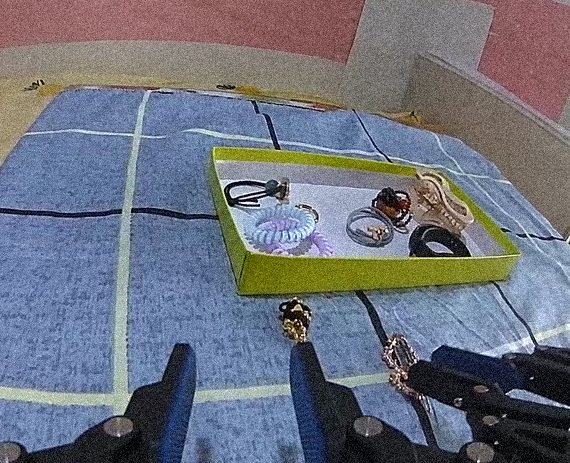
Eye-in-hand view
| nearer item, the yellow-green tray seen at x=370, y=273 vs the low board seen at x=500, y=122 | The yellow-green tray. |
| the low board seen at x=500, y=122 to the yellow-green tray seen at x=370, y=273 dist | 1.105 meters. |
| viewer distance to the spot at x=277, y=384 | 0.191 meters. |
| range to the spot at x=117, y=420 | 0.072 meters. |
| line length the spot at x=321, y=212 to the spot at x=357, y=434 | 0.272 meters. |
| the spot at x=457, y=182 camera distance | 0.518 meters. |
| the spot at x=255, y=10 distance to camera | 1.245 meters. |
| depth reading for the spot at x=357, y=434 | 0.074 meters. |
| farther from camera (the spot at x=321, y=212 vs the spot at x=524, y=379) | The spot at x=321, y=212. |
